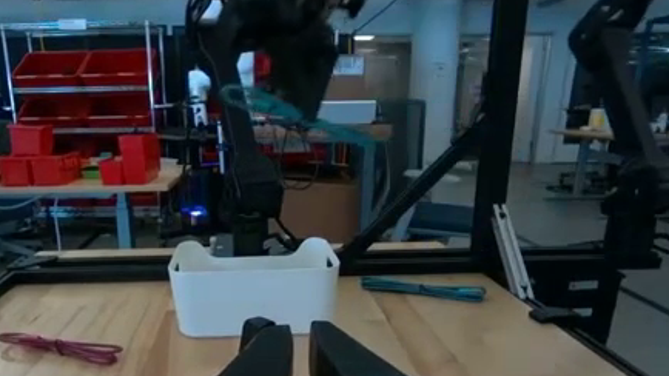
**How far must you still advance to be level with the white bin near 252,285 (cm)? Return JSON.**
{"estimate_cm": 41.1}

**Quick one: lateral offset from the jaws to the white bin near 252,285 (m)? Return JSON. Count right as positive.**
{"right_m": -0.024}

